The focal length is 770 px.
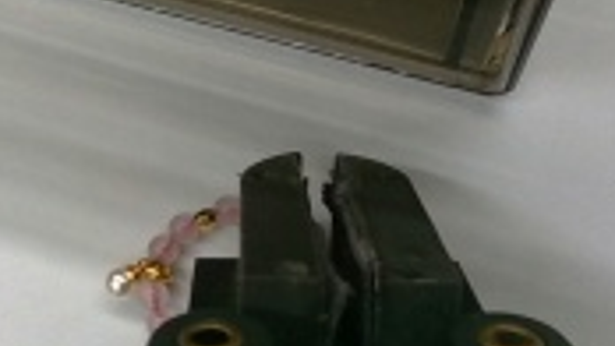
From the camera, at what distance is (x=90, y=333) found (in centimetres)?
11.1

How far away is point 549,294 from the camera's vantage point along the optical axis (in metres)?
0.109

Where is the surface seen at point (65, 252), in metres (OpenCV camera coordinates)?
(-0.037, 0.012, 0.115)

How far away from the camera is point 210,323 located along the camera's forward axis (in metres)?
0.068

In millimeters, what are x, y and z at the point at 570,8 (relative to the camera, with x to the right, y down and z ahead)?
(41, -26, 124)

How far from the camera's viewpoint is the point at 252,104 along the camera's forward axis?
0.122 meters

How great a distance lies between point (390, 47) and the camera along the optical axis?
115 millimetres

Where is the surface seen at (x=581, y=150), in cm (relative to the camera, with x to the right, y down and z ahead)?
(4.0, -0.3, 11.6)

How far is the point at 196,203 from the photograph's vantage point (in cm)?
11.7

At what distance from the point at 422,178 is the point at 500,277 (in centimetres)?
1.8

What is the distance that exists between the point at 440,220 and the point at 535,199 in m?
0.014

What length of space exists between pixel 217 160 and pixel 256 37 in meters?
0.022

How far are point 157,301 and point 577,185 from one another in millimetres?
63

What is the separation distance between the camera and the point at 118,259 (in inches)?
4.50

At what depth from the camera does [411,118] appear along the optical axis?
119 millimetres

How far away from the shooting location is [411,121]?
119 mm

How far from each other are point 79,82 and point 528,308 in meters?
0.078

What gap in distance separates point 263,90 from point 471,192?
3.6cm
